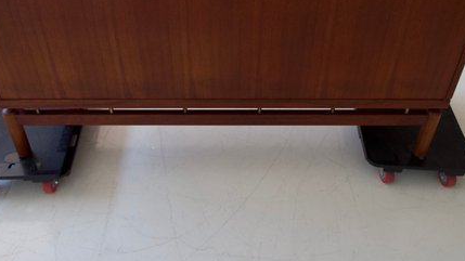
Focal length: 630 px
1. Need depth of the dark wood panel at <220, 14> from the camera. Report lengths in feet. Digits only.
5.8
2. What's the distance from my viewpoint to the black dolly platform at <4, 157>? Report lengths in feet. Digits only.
6.8
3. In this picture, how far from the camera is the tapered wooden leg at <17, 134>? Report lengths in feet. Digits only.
6.6
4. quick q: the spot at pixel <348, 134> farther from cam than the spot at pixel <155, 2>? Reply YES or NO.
YES
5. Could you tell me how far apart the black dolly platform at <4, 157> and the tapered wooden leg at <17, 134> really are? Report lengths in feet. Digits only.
0.4
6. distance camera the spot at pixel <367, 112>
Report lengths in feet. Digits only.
6.5
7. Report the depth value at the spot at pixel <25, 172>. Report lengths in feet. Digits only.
6.6
